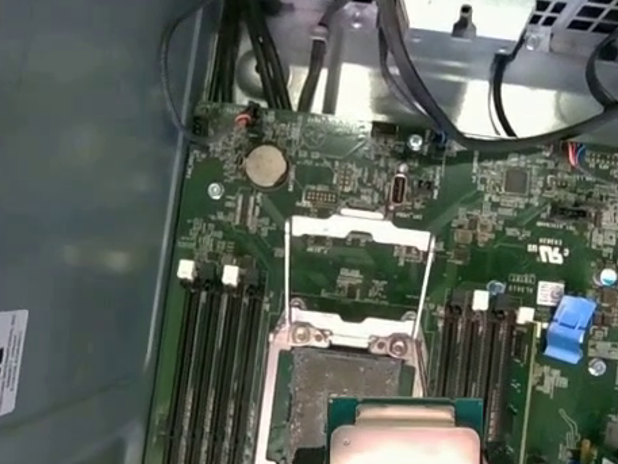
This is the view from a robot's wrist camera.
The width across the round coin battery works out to 2.1 centimetres.
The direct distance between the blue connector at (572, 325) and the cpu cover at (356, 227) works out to 11.4 centimetres.
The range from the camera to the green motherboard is 26.4 centimetres.
